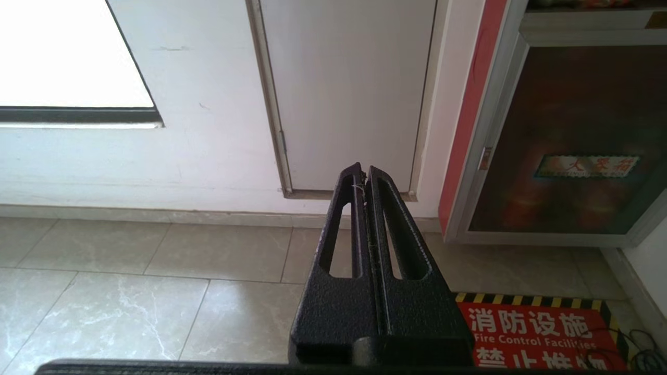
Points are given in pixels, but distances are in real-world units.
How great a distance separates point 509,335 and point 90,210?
1.77 metres

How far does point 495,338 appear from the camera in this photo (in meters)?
1.11

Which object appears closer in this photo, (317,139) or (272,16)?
(272,16)

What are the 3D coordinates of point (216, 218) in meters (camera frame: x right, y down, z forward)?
(-0.517, 0.117, 1.482)

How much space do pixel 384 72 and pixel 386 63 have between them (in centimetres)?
2.7

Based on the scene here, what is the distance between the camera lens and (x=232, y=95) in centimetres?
109.0

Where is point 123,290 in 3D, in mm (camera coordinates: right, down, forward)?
(-803, 378, 1283)

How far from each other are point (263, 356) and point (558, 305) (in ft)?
3.38

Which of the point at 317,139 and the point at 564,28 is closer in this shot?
the point at 564,28

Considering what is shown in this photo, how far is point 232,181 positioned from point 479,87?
936mm

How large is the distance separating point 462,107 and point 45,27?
133.1 cm

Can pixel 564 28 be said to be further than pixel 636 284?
No

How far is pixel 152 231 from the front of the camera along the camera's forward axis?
1.49 metres

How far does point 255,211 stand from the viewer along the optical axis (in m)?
1.45

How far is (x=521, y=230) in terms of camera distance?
117.6 centimetres

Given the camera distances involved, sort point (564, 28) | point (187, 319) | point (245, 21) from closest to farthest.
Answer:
point (564, 28) < point (245, 21) < point (187, 319)

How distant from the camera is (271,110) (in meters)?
1.15

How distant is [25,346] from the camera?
44.71 inches

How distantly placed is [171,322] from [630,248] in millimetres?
1654

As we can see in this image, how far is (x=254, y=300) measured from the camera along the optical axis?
1.25 metres

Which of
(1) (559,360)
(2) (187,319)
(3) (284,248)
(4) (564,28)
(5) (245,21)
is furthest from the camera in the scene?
(3) (284,248)

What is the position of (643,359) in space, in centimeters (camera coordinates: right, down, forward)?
(96.1, 52.3, 105.7)

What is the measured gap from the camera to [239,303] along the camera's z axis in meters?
1.24
